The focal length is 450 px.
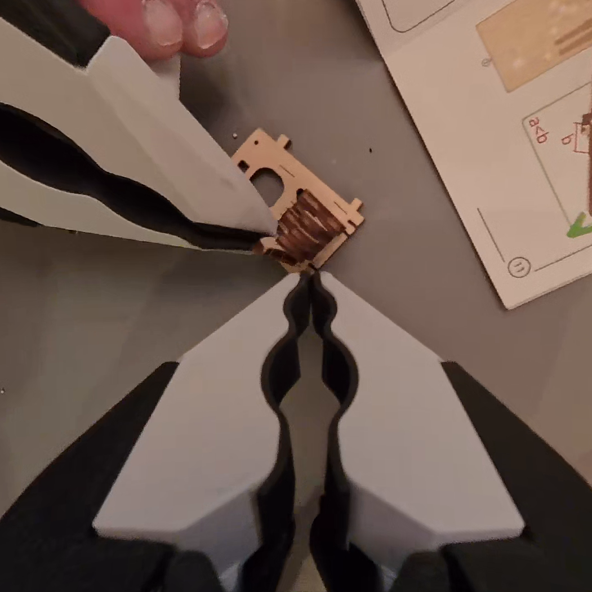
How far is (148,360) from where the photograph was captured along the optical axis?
0.587ft

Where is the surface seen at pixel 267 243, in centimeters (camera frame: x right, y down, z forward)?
(-0.9, -1.6, 14.7)

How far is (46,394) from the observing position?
0.635ft

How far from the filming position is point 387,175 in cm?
15.0

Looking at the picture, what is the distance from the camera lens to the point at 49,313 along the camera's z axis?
0.190 m

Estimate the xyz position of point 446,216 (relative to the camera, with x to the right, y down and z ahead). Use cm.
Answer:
(4.9, -2.5, 14.5)

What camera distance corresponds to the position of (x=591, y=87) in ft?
0.426

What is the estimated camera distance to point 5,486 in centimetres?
20.3

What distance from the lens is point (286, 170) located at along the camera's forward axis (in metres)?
0.156

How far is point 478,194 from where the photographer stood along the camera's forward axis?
0.141m

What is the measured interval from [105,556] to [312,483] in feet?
0.372

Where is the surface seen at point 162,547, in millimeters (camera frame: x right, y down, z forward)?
(-18, 35, 61)

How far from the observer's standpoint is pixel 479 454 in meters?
0.073
